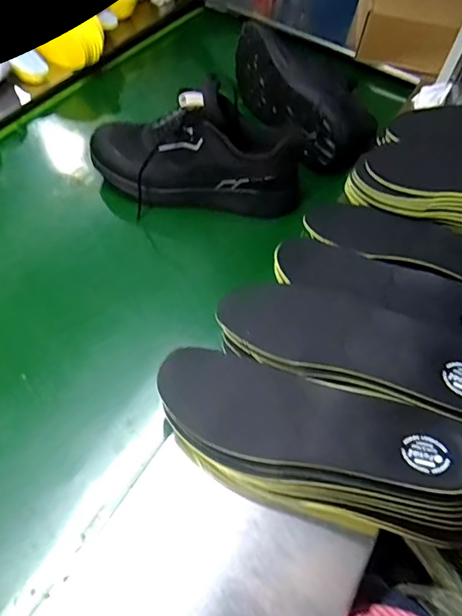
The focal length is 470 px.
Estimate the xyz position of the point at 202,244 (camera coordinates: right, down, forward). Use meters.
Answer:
(-0.044, -0.097, 0.713)

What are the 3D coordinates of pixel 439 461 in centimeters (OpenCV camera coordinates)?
(19.4, 14.2, 43.5)

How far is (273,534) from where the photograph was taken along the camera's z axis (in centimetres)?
46.9

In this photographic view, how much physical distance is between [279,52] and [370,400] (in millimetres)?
646

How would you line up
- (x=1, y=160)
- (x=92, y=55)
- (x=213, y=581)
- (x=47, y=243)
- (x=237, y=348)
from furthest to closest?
(x=92, y=55), (x=1, y=160), (x=47, y=243), (x=237, y=348), (x=213, y=581)

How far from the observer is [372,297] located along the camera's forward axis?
1.797ft

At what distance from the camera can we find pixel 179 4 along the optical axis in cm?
110.6

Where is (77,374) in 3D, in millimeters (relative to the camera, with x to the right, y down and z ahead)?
(-191, 83, 584)

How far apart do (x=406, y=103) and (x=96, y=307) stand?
759 mm

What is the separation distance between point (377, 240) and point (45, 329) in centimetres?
48.2

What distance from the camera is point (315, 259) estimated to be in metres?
0.614

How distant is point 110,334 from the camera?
618 millimetres

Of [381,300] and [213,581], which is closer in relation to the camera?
[213,581]

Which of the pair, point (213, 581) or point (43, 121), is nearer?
point (213, 581)

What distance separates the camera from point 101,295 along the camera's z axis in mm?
653

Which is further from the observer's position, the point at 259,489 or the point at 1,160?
the point at 1,160

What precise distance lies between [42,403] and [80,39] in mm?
680

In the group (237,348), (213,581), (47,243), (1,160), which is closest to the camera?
(213,581)

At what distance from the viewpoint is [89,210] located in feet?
2.388

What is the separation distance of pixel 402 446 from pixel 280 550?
0.516 feet

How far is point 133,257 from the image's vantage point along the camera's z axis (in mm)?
692

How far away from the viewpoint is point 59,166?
0.770 meters

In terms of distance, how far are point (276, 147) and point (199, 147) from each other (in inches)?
4.27
